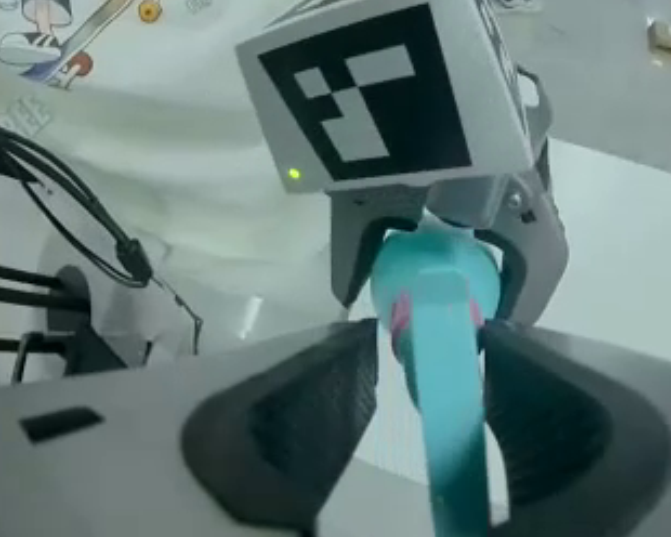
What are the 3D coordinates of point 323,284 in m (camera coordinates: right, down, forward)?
(-0.019, 0.026, 0.540)

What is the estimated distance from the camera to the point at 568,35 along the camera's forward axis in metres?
1.068

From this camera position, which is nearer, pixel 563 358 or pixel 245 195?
pixel 563 358

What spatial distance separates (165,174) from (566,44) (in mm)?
1800

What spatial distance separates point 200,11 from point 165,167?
0.116 meters

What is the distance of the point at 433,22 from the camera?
55 millimetres

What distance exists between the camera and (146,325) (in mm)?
1715

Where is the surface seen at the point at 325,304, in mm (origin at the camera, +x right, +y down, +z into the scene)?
(-17, 60, 577)

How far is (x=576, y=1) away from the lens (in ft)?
3.408

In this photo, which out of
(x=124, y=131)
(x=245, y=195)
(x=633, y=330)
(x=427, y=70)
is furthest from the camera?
(x=633, y=330)

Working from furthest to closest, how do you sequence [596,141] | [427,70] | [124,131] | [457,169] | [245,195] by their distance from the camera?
[596,141], [245,195], [124,131], [457,169], [427,70]

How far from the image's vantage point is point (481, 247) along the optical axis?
0.157 m

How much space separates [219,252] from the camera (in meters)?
0.358

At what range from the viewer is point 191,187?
26.8cm

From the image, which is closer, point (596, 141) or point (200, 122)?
point (200, 122)

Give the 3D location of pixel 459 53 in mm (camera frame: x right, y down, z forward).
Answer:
(27, -48, 59)

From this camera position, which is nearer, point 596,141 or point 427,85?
point 427,85

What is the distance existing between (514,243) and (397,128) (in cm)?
8.8

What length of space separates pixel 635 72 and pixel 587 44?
0.292 m

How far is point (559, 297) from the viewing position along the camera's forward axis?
434 mm

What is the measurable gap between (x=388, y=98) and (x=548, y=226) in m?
0.095

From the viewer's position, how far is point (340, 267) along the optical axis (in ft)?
0.650

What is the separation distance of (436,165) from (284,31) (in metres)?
0.057
